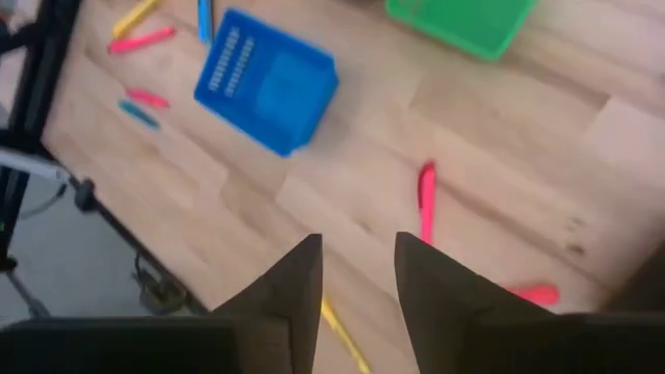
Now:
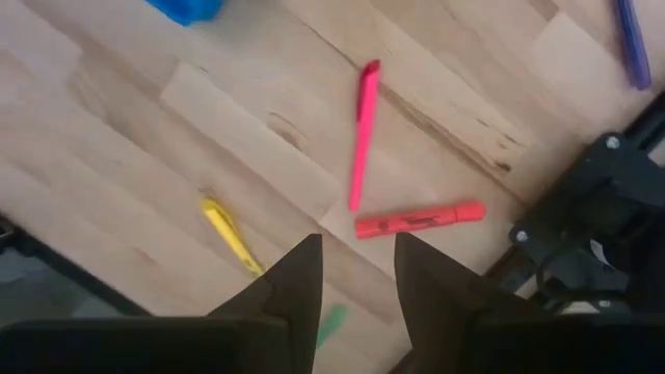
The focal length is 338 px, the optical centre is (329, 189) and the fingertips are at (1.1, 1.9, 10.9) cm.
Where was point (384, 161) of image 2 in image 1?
[450, 245]
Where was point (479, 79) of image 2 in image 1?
[536, 169]
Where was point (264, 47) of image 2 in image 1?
[345, 160]
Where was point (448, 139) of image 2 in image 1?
[510, 224]
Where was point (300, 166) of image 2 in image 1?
[376, 250]
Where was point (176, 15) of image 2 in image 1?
[280, 151]
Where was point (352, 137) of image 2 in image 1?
[420, 225]
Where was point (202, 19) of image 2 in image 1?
[300, 144]
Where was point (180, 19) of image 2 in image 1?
[281, 155]
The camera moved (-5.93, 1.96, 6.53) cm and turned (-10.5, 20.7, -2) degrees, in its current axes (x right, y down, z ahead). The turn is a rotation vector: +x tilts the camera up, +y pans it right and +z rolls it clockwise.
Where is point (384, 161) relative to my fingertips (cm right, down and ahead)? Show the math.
Same point in image 1: (450, 245)
Lens distortion: small
With the camera's turn undone = (450, 245) rotated by (10.5, -20.7, 2) degrees = (321, 182)
Parallax in x = 321 − 384 = -63 px
Pixels from centre = 321 − 329 = -8 px
Depth = (focal length × move right − pixels from centre × move ahead) ÷ parallax = (338 × (-5.93) − (-8) × 6.53) ÷ (-63) = (-2004.34 − (-52.24)) ÷ (-63) = -1952.1 ÷ (-63) = 31.0 cm
Right of the camera = (x − centre x) × depth ÷ focal length = (384 − 329) × 31.0 ÷ 338 = 5.0 cm
Down from the camera = (y − centre y) × depth ÷ focal length = (161 − 189) × 31.0 ÷ 338 = -2.6 cm
From the fingertips = (right, down, depth) − fingertips = (5.0, -2.6, 31.0) − (1.1, 1.9, 10.9) = (3.9, -4.5, 20.1) cm
Between the fingers? no
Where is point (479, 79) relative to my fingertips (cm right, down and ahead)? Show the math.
Same point in image 1: (536, 169)
Lens distortion: small
With the camera's turn undone = (536, 169) rotated by (10.5, -20.7, 2) degrees = (398, 116)
Parallax in x = 398 − 479 = -81 px
Pixels from centre = 398 − 329 = 69 px
Depth = (focal length × move right − pixels from centre × move ahead) ÷ parallax = (338 × (-5.93) − 69 × 6.53) ÷ (-81) = (-2004.34 − 450.57) ÷ (-81) = -2454.91 ÷ (-81) = 30.3 cm
Right of the camera ≈ 13.6 cm
Down from the camera ≈ -9.9 cm
From the fingertips = (right, down, depth) − fingertips = (13.6, -9.9, 30.3) − (1.1, 1.9, 10.9) = (12.5, -11.8, 19.4) cm
Between the fingers? no
